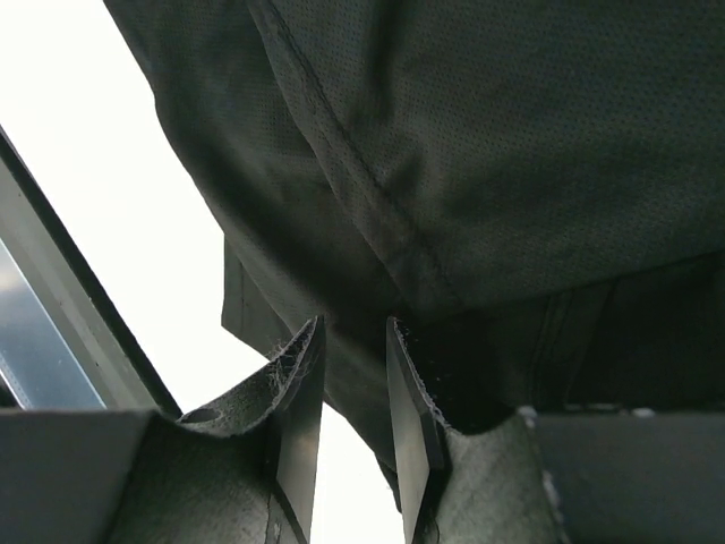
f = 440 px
How much further from the lens than the spot at column 309, row 448 is the spot at column 298, row 96?
[A] 27 mm
[B] 46 mm
[C] 16 mm
[A] 27 mm
how far away is the spot at column 253, row 32 from the camera in this shot
[A] 73 mm
[B] 208 mm
[C] 103 mm
[D] 147 mm
[D] 147 mm
More than 200 mm between the camera and the spot at column 176, row 251?
[A] No
[B] Yes
[B] Yes
how far away is the spot at column 202, row 126 from the camera in this shot
[A] 171 mm
[B] 82 mm
[A] 171 mm
